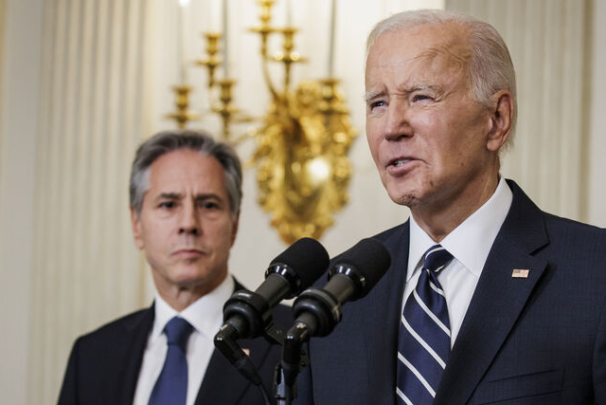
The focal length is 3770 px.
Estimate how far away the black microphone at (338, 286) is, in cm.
386.3
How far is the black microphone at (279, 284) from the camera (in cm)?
389.2
